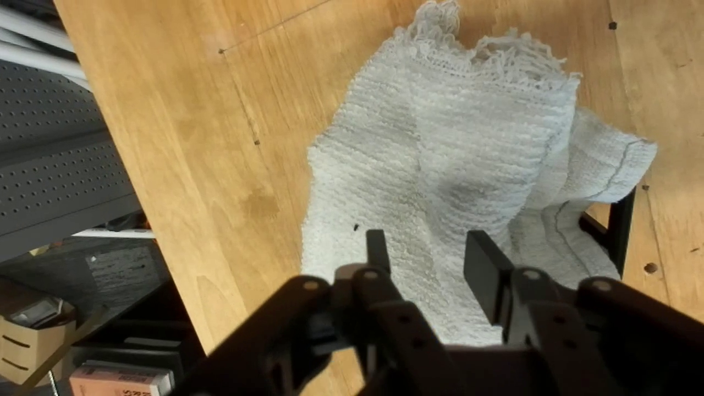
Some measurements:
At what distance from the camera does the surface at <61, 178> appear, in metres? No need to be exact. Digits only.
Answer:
0.96
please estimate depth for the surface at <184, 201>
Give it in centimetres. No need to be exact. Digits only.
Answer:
41
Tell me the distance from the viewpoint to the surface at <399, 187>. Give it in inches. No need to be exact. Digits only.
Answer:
8
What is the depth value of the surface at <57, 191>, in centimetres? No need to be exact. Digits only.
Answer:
94
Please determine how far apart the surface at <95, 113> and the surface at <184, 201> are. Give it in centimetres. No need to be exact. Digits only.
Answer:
87
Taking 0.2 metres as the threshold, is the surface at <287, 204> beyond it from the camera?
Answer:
Yes
